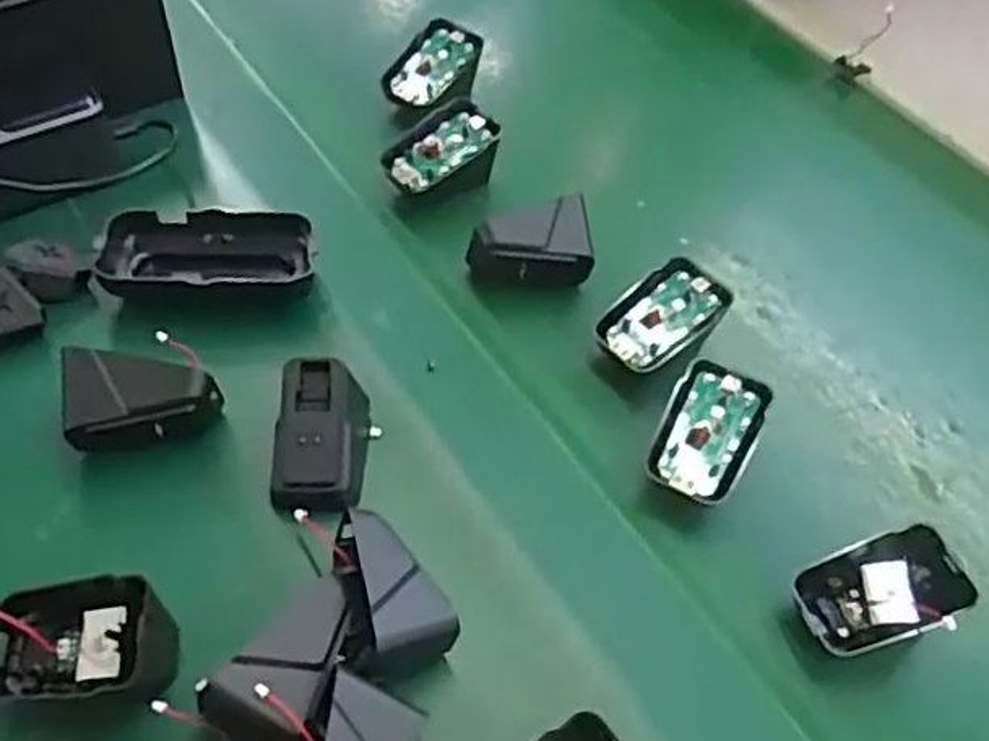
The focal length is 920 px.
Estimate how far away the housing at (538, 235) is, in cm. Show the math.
Endpoints: (467, 249), (594, 249)
Actual span ≈ 7.1 cm
Span in the image = 594 − 467 = 127 px
Distance = focal length × actual span / span in the image = 920 × 7.1 / 127 = 51.4 cm
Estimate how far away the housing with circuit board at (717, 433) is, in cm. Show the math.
Endpoints: (734, 371), (681, 499)
Actual span ≈ 6.7 cm
Span in the image = √((734 − 681)² + (499 − 371)²) = 139 px
Distance = focal length × actual span / span in the image = 920 × 6.7 / 139 = 44.3 cm
